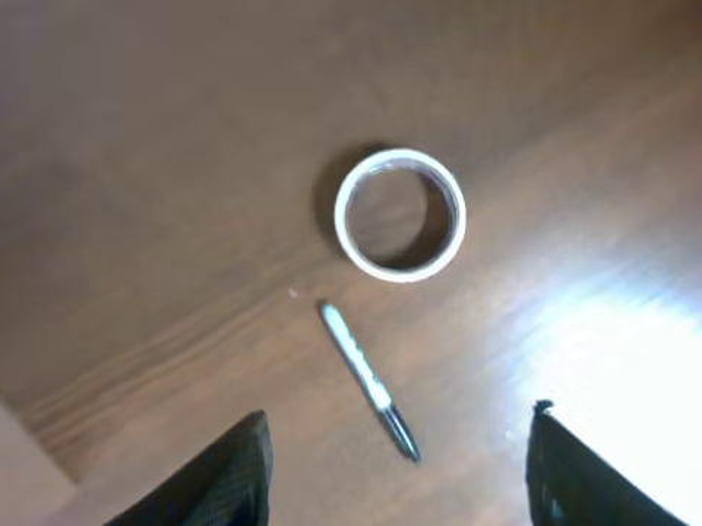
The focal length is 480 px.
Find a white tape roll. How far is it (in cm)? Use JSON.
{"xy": [394, 159], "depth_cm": 33.7}
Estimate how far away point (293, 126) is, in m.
0.335
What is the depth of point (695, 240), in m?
0.370
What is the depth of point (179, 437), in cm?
33.9
